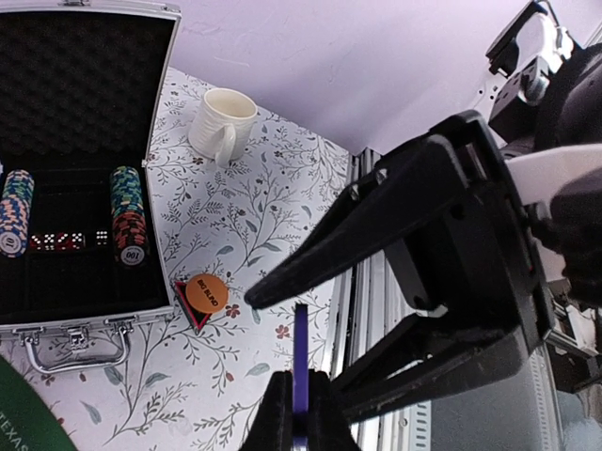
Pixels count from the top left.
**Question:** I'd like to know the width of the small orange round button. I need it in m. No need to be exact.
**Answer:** 0.05 m.

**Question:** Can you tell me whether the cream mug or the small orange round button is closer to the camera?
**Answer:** The small orange round button.

